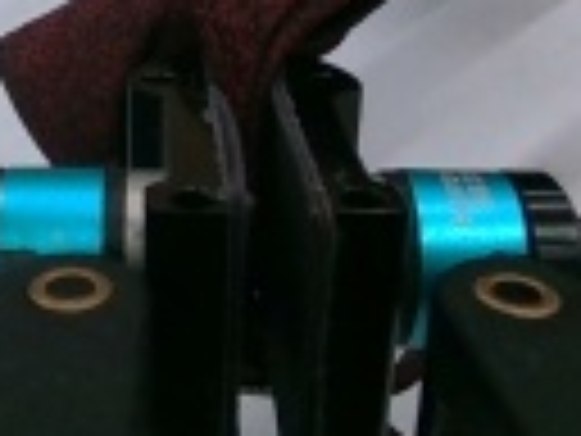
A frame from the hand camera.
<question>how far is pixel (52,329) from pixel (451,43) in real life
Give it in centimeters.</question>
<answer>About 16.9 centimeters</answer>
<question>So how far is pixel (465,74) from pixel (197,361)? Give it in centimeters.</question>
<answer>About 14.5 centimeters</answer>
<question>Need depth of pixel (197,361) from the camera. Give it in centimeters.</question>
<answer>About 8.3 centimeters</answer>
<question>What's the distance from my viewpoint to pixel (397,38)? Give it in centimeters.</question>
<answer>About 22.1 centimeters</answer>
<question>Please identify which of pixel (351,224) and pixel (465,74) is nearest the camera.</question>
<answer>Pixel (351,224)</answer>
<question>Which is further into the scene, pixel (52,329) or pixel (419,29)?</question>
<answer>Pixel (419,29)</answer>
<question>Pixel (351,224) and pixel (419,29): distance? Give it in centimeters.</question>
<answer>About 15.1 centimeters</answer>
